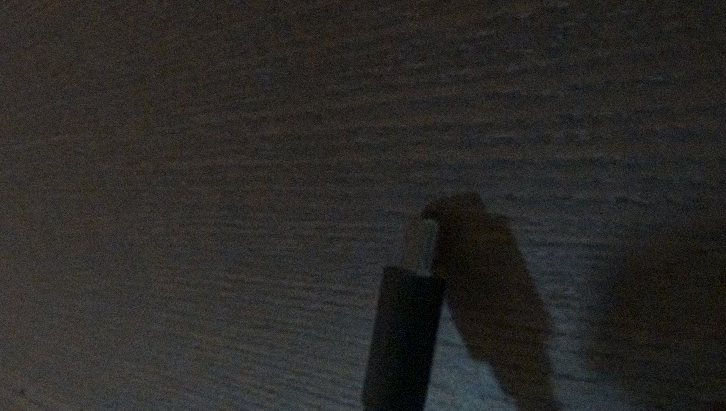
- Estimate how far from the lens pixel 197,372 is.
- approx. 181mm
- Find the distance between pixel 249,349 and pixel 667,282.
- approx. 96mm
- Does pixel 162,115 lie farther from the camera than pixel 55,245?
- nope
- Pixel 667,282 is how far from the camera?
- approx. 81mm
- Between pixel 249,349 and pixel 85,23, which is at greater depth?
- pixel 85,23
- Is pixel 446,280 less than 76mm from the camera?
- nope
